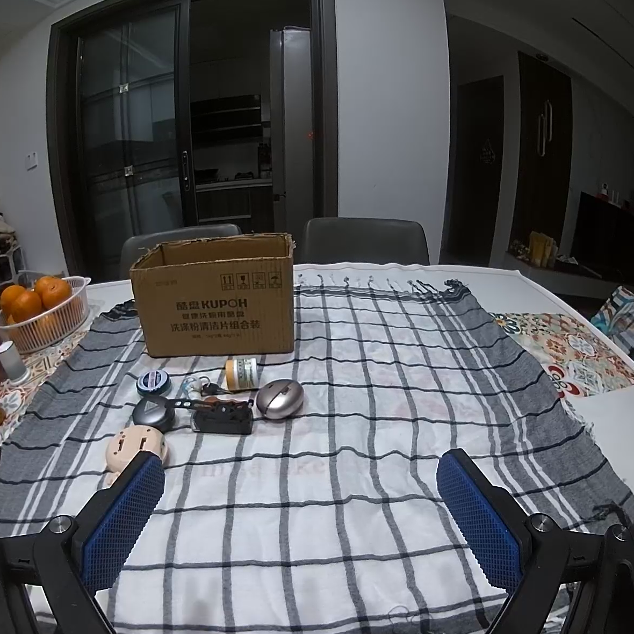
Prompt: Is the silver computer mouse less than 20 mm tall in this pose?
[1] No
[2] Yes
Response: [1]

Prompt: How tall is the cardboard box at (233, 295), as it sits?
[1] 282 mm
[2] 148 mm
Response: [2]

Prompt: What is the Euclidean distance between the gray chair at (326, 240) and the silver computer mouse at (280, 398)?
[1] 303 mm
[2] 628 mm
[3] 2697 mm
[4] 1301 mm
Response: [2]

